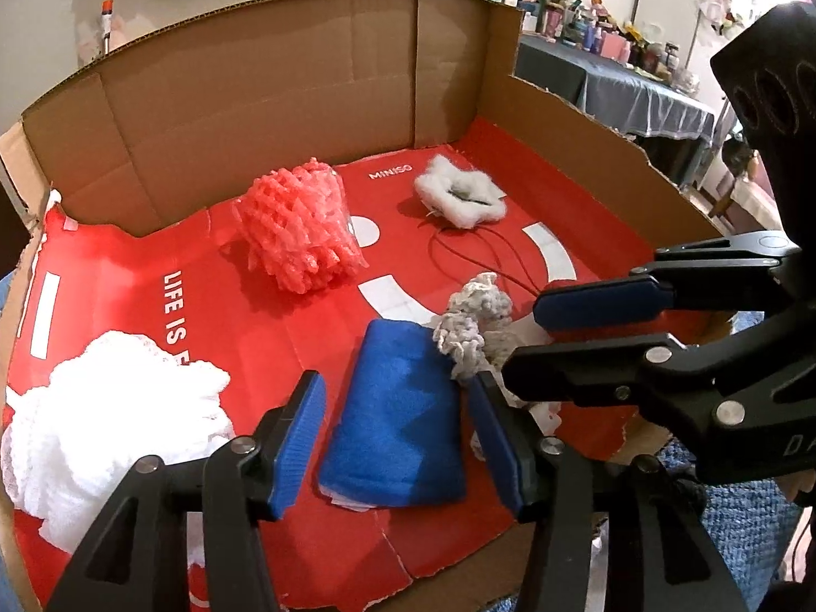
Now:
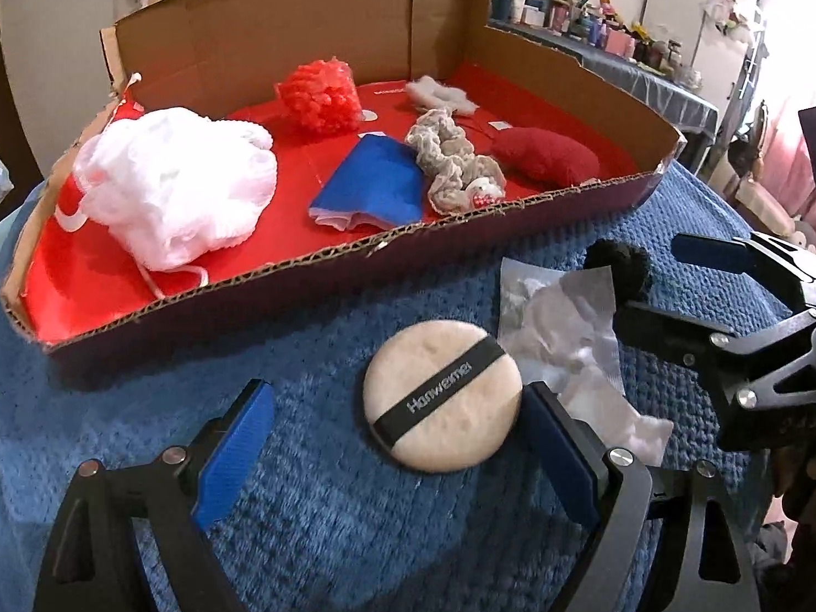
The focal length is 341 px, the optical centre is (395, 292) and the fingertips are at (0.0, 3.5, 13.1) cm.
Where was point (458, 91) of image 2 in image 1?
[480, 176]
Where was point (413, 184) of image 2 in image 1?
[451, 422]
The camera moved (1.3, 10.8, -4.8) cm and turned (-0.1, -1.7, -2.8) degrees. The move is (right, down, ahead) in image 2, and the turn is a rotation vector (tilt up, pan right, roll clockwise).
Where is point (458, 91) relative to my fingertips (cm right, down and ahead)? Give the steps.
In image 1: (480, 176)
Lens distortion: too large to triangulate
Depth ≈ 27.2 cm
Right of the camera ≈ 5.8 cm
Down from the camera ≈ -18.6 cm
From the fingertips = (right, down, depth) − fingertips = (5.8, -18.6, 27.2) − (0.0, 3.5, 13.1) = (5.8, -22.1, 14.1) cm
Between the fingers? no
